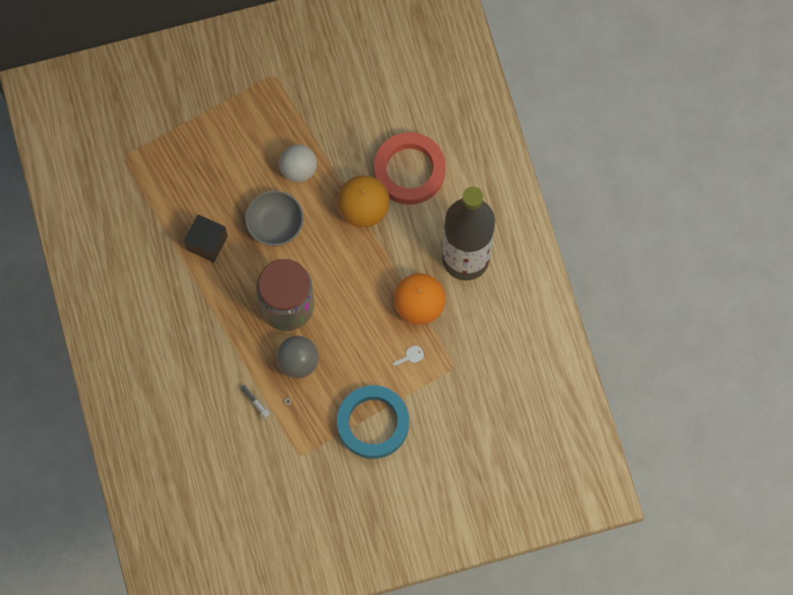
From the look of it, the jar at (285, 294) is 11 ft from the camera.
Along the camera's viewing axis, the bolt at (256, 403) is 11 ft out.
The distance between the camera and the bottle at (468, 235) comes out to 11 ft.
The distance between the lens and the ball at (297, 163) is 11 ft.
